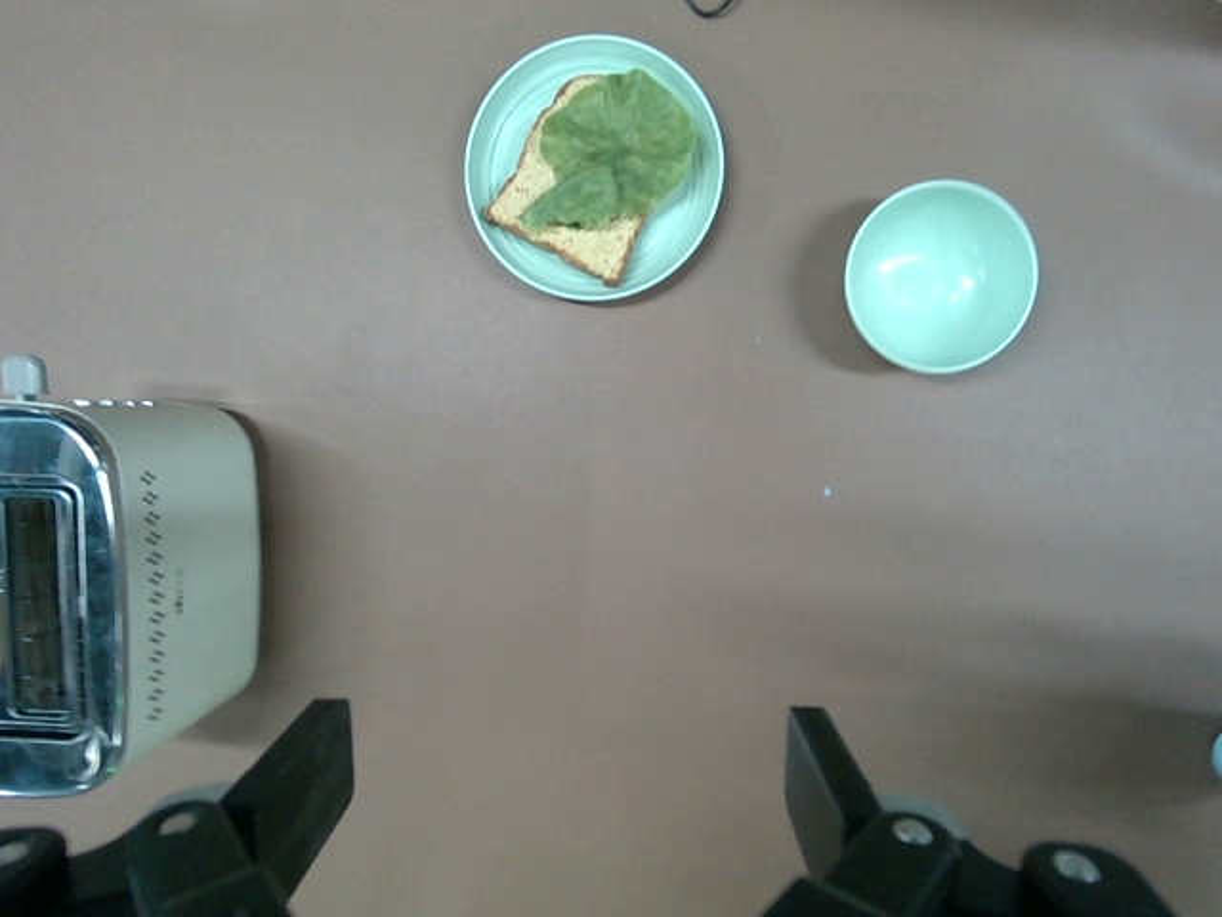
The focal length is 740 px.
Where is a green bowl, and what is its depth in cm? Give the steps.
Position in the image: (944, 266)
Opposite edges: (941, 180), (941, 373)
Size in pixels = 373 - 180 = 193 px
True size ≈ 13.8 cm
Distance = focal length · true size / size in pixels = 740 · 13.8 / 193 = 52.9 cm
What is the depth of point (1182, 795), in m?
0.593
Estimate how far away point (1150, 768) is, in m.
0.593
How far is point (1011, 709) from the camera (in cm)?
59.7
